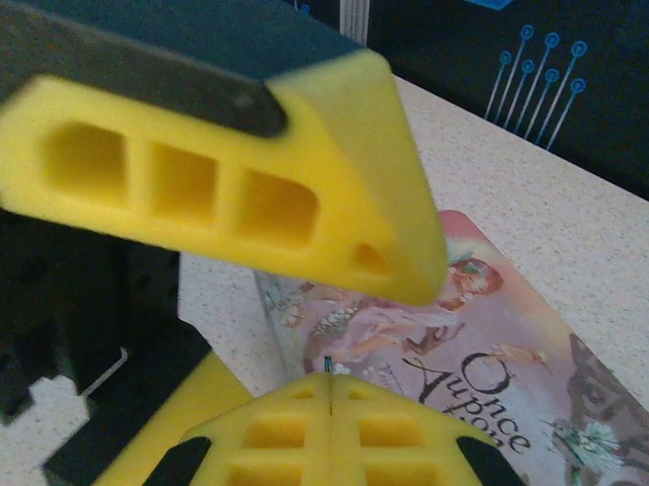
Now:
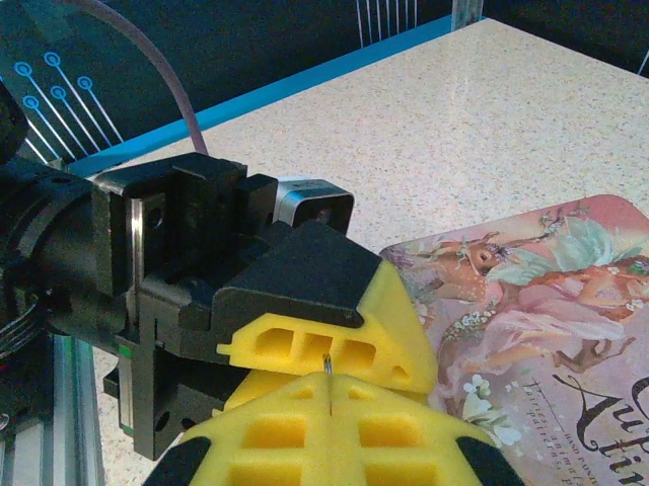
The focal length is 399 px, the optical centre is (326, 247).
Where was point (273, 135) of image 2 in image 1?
hidden
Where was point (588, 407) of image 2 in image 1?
[428, 382]
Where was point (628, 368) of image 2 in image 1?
[459, 347]
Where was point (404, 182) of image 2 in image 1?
hidden
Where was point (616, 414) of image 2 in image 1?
[448, 385]
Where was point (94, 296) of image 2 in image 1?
out of view
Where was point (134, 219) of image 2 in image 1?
out of view
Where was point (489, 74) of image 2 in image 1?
hidden
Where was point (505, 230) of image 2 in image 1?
hidden
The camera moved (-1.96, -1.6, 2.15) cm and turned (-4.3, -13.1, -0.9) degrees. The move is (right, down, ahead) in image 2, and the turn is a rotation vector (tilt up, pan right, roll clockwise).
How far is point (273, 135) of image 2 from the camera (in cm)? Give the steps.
In image 1: hidden, so can't triangulate
Depth: about 54.2 cm
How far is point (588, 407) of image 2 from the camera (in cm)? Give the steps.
In image 1: (428, 382)
Lens distortion: small
Without the rotation = (428, 382) rotated by (4.3, 13.1, 0.9) degrees = (527, 362)
Parallax in x = 527 - 588 = -61 px
Pixels from centre = 527 - 326 = 201 px
Depth = (focal length * move right - pixels from centre * move ahead) / parallax = (399 * (-1.96) - 201 * 2.15) / (-61) = (-782.04 - 432.15) / (-61) = -1214.19 / (-61) = 19.9 cm
